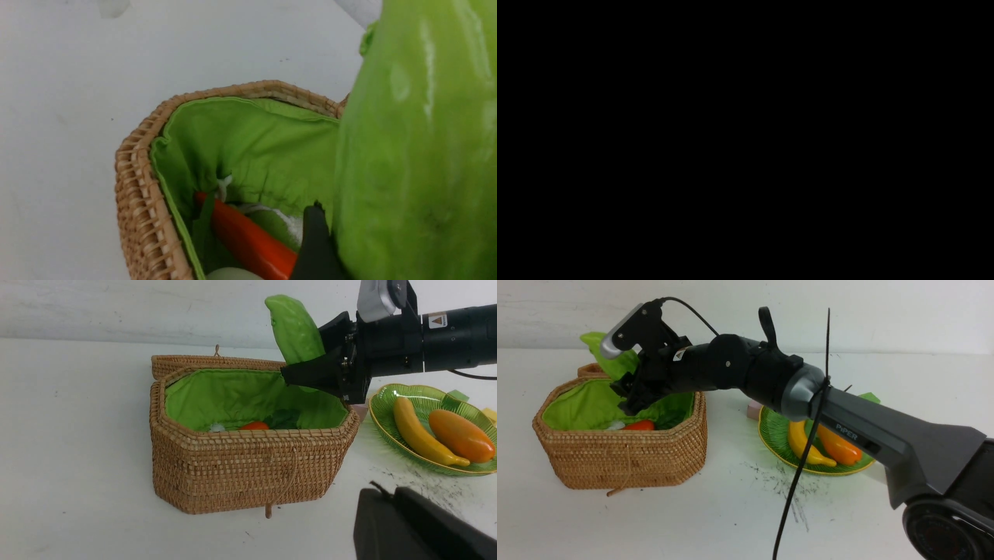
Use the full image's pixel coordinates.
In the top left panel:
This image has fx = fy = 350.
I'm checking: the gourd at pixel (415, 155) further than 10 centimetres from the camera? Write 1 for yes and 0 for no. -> 0
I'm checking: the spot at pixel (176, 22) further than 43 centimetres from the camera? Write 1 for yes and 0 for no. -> 1
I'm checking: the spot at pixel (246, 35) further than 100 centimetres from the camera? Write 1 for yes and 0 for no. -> 0
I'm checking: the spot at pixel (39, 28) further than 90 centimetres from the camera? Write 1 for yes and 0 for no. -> 0
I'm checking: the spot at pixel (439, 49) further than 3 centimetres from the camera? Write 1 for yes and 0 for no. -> 1
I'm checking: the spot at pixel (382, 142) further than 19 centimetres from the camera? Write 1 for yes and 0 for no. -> 0
